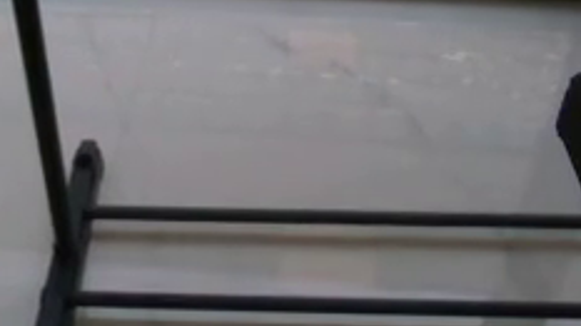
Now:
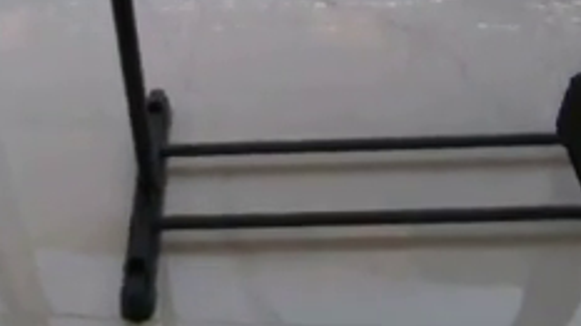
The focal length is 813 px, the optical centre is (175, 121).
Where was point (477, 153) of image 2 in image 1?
[426, 232]
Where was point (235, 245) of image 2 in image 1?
out of view
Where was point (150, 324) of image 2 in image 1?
out of view
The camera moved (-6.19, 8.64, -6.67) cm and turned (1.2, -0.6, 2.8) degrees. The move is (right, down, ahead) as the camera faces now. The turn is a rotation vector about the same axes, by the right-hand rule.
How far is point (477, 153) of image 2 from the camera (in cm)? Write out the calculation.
In image 1: (426, 232)
Lens distortion: small
With the camera's turn undone = (426, 232) rotated by (-1.2, 0.6, -2.8) degrees = (442, 237)
Disparity in y = 237 - 153 = 84 px
Pixels from centre = 237 - 121 = 116 px
Depth = (focal length * move down - pixels from centre * move ahead) / disparity = (813 * 8.64 - 116 * (-6.67)) / 84 = (7024.32 - (-773.72)) / 84 = 7798.04 / 84 = 92.8 cm
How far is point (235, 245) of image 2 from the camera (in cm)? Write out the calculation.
In image 1: out of view, so can't triangulate
Estimated depth ≈ 83.5 cm
